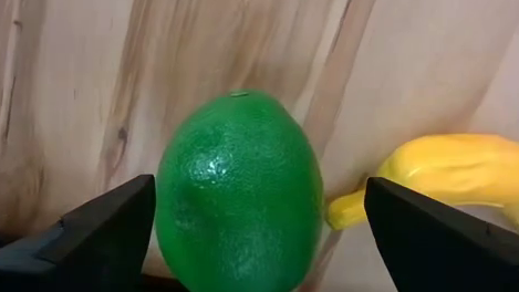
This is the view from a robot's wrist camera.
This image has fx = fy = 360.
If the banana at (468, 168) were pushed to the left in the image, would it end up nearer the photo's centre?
Yes.
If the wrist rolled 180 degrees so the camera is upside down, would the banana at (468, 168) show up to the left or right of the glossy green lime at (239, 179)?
Left.
